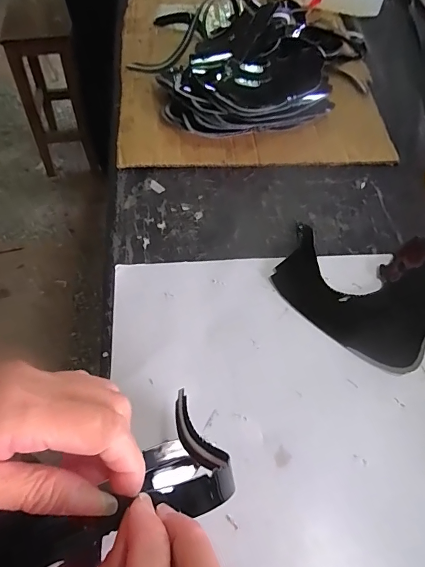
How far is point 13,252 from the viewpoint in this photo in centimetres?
158.0

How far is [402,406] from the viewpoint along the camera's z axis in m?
0.37

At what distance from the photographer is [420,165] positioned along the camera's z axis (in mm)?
609

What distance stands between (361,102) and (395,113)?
0.06 m

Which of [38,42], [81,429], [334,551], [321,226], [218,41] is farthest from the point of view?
[38,42]

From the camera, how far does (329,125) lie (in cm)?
64.2

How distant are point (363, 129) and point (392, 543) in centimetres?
55.0

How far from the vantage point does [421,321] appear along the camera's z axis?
427mm

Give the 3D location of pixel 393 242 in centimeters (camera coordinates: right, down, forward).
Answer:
(21.5, -4.6, 50.5)

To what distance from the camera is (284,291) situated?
44.6 cm

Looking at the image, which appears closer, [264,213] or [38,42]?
[264,213]

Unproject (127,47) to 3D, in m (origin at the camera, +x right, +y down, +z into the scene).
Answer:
(-0.159, -0.429, 0.800)

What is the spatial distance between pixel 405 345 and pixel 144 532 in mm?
340

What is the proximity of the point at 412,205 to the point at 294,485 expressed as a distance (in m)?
0.39

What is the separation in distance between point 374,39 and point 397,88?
0.567 ft

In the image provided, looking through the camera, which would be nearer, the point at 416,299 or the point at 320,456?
the point at 320,456

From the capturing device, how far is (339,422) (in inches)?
14.12

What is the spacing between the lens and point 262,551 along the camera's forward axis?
0.29 metres

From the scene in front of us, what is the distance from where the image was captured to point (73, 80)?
1.59 m

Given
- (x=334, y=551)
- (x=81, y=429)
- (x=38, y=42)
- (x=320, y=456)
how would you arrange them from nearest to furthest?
(x=81, y=429), (x=334, y=551), (x=320, y=456), (x=38, y=42)

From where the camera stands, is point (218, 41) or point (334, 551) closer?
point (334, 551)

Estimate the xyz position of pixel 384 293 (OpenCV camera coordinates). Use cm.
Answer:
(18.5, 1.3, 44.9)

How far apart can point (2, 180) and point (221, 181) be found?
5.290 ft
